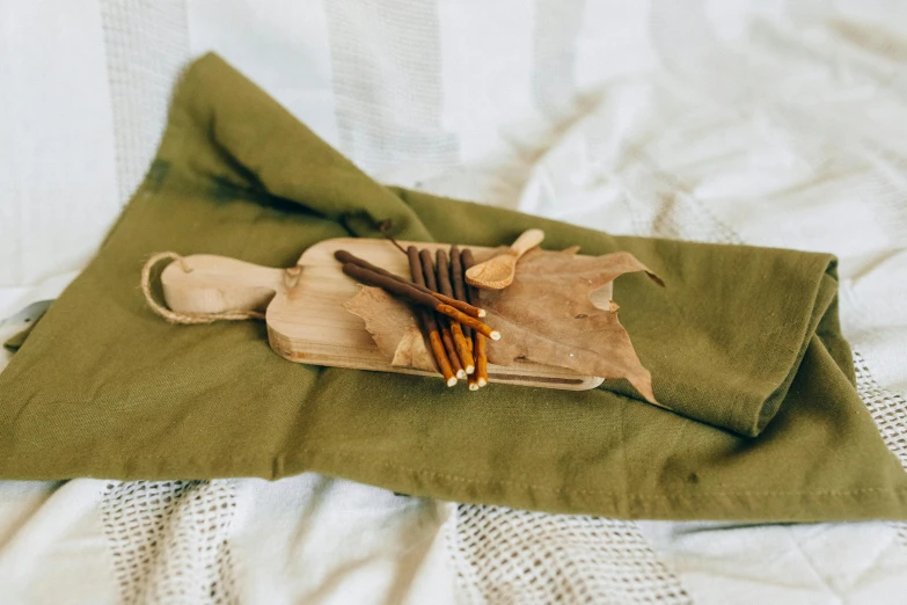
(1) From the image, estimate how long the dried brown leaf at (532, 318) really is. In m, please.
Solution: 0.241 m
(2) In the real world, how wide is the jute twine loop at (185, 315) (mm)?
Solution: 50 mm
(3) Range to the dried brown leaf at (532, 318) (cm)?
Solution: 77.5 cm
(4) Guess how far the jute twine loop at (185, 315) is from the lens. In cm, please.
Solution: 86.7 cm
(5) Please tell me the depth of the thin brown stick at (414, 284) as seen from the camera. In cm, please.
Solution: 81.0 cm
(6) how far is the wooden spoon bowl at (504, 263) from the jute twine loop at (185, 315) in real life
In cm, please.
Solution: 27.7 cm
